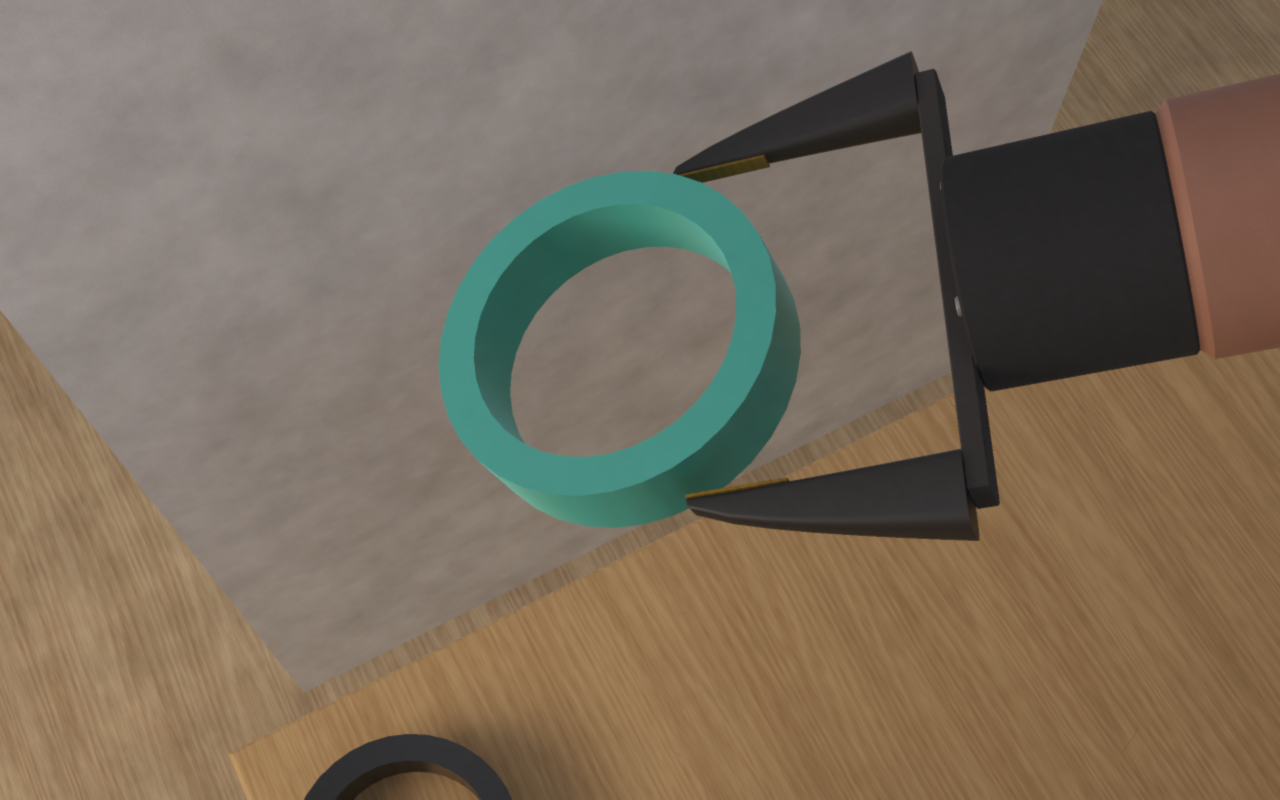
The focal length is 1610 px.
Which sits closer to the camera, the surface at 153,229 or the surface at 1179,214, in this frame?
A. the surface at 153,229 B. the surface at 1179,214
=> B
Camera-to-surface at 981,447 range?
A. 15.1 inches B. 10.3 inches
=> A
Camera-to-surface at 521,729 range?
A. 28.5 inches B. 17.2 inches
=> A
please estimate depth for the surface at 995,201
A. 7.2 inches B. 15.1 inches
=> B
